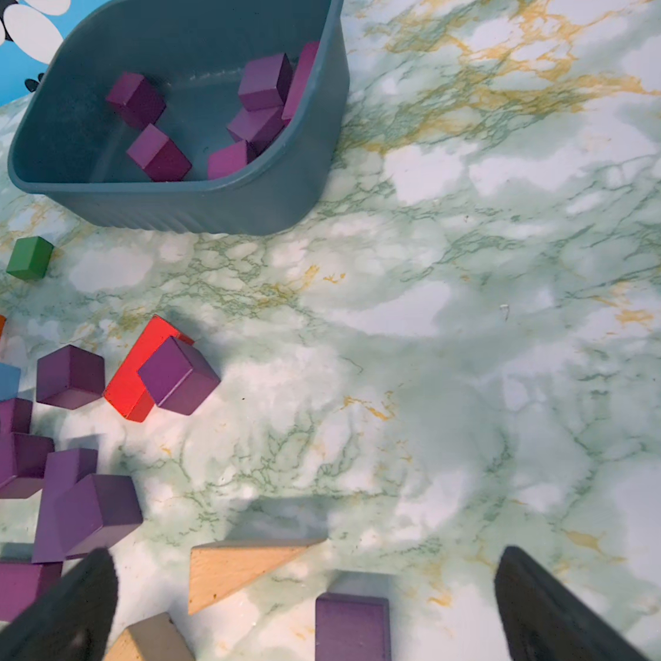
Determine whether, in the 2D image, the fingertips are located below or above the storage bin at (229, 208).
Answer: The fingertips appear below the storage bin at (229, 208) in the 2D image.
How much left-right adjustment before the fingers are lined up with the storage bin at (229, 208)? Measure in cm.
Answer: Best guess: 3.9cm left.
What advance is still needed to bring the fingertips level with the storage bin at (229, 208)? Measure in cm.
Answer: About 17.3cm along the axis.
